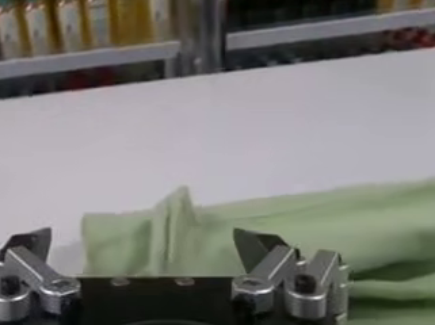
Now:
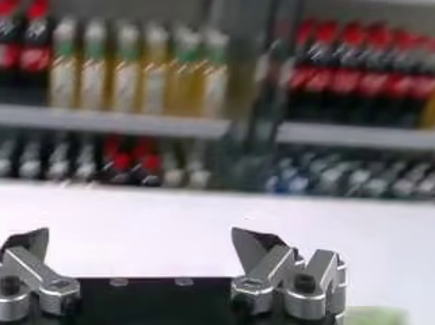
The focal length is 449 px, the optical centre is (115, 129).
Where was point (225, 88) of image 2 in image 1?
[169, 7]
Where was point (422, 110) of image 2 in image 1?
out of view
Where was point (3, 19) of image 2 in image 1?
out of view
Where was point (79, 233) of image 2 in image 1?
out of view
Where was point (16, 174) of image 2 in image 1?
out of view
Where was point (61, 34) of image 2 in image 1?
out of view
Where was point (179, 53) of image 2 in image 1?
out of view
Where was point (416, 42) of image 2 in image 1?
out of view
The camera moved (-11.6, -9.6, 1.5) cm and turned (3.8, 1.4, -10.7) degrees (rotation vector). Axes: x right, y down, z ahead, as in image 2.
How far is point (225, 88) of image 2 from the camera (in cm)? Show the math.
In image 1: (169, 7)
Lens distortion: small
Without the rotation = (169, 7) rotated by (-3.8, -1.4, 10.7) degrees = (176, 49)
Shift in x = 176 - 225 = -49 px
Pixels from centre = 176 - 115 = 61 px
Depth = (focal length * move right - pixels from centre * move ahead) / shift = (449 * (-11.6) - 61 * 1.5) / (-49) = (-5208.4 - 91.5) / (-49) = -5299.9 / (-49) = 108.2 cm
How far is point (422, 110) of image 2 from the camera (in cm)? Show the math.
In image 1: out of view, so can't triangulate
Depth by eye ~ 114.6 cm
